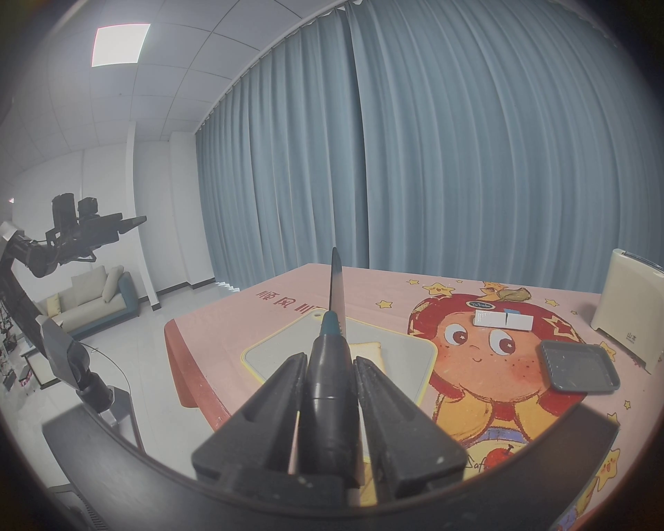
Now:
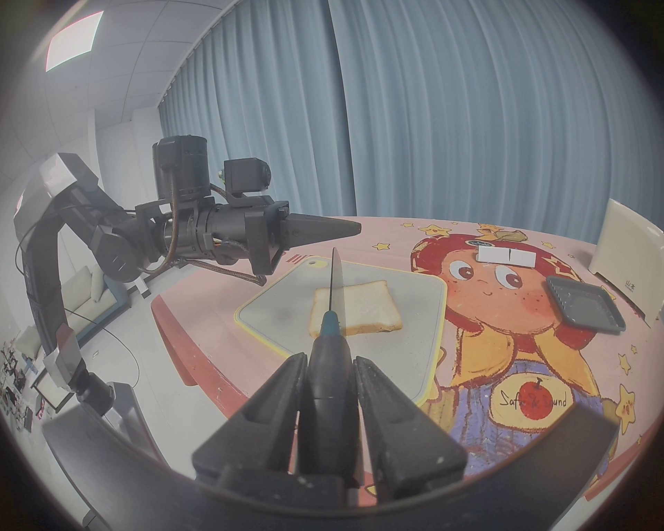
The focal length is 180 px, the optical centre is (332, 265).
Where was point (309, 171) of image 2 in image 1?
[327, 217]
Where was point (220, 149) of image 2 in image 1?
[248, 185]
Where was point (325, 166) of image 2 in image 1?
[343, 214]
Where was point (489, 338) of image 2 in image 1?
[468, 405]
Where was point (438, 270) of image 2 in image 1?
[433, 334]
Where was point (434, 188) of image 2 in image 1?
[445, 241]
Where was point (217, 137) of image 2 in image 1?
[247, 175]
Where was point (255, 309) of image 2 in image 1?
[260, 353]
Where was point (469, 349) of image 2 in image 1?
[446, 415]
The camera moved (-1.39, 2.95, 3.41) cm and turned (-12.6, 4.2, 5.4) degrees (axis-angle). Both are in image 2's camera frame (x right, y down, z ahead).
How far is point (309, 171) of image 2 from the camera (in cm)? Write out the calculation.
Match in image 1: (327, 217)
Lens distortion: too large to triangulate
Depth by eye ≈ 112.9 cm
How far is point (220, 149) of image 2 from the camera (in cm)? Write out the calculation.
Match in image 1: (248, 185)
Lens distortion: too large to triangulate
Depth by eye ≈ 138.0 cm
